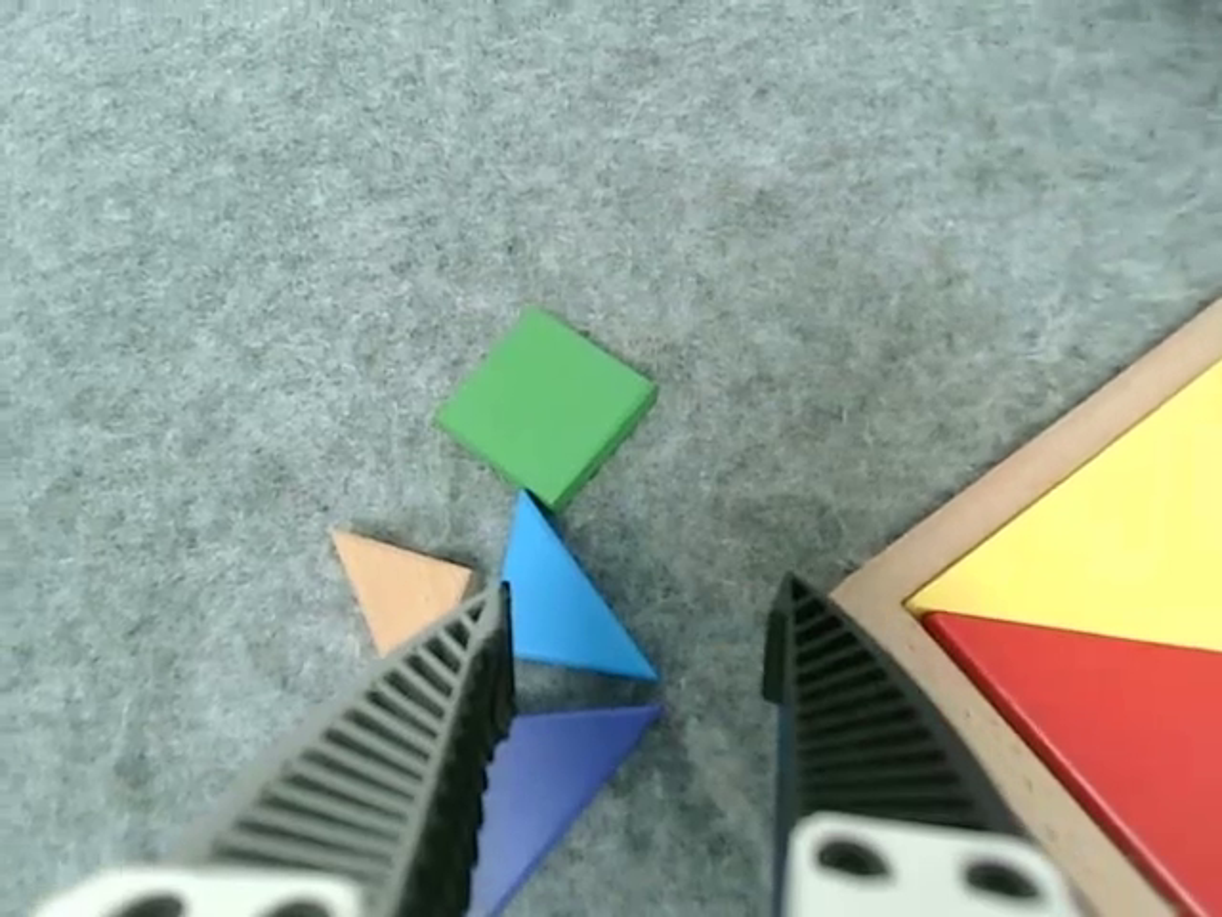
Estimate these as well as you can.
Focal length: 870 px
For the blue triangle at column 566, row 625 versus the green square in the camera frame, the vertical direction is down.
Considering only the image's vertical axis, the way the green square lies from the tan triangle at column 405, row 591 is up.
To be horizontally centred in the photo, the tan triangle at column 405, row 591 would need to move right.
